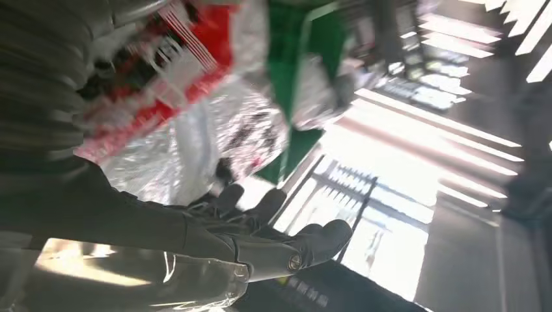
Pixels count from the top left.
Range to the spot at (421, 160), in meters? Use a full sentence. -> From the look of it, the spot at (421, 160) is 2.98 metres from the camera.
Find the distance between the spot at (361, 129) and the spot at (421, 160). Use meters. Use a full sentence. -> The distance from the spot at (361, 129) to the spot at (421, 160) is 0.71 metres.
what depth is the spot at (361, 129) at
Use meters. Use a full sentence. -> The estimated depth of the spot at (361, 129) from the camera is 3.01 metres.
